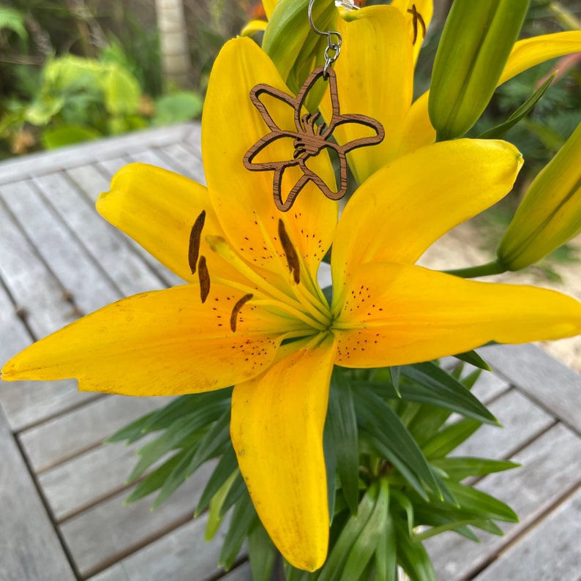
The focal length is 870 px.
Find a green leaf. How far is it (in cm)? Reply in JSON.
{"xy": [345, 436], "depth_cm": 32.6}
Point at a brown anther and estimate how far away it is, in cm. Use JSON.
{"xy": [290, 252], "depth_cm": 25.6}
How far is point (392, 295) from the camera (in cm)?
25.1
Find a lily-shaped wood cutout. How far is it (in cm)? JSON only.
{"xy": [306, 138], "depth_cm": 25.3}
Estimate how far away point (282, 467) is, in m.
0.240
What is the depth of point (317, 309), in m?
0.284
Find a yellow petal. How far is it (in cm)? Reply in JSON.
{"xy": [248, 185], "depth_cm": 27.2}
